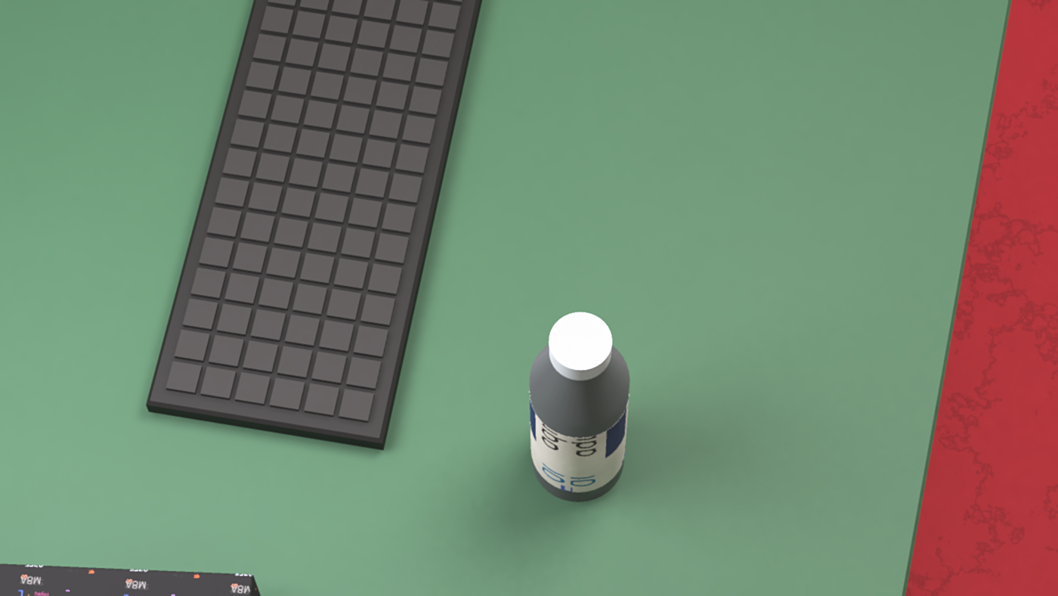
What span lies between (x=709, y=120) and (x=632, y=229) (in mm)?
83

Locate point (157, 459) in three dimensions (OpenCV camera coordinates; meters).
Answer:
(-0.200, 0.087, 1.284)

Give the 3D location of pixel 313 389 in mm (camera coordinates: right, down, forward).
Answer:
(-116, 49, 1282)

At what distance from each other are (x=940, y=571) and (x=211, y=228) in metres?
1.096

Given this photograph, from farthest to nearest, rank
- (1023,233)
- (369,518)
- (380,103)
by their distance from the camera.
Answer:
(1023,233), (380,103), (369,518)

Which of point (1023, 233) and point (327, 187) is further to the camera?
point (1023, 233)

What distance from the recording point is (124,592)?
3.952ft

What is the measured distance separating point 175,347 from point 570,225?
230mm

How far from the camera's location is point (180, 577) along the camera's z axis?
120.8 centimetres

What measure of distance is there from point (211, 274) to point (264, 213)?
4.8 centimetres

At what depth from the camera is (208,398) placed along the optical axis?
128.3cm

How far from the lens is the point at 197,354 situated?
1.291 metres

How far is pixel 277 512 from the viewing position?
1270 millimetres

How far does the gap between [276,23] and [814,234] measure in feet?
1.091

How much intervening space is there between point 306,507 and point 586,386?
0.199 m

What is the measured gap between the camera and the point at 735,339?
1.310 m

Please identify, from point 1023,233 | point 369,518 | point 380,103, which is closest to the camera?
point 369,518

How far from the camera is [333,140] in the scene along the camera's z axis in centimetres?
134.6

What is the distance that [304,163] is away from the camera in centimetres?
134.0

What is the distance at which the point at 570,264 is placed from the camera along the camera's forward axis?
1331mm

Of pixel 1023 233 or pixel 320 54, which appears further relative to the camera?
pixel 1023 233

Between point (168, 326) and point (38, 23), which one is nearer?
point (168, 326)

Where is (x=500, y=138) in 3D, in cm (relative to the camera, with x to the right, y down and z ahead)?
(-1.6, -9.1, 136.5)
